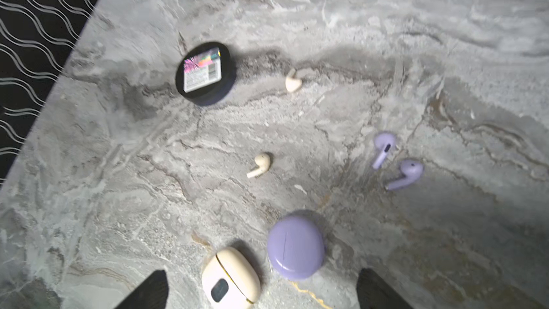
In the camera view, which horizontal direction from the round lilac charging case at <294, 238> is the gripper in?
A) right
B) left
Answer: B
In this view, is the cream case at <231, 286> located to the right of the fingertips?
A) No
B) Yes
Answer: A
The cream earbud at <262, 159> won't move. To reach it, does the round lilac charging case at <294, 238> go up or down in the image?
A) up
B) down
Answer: A
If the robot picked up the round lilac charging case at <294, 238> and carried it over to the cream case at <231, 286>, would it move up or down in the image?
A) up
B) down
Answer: B
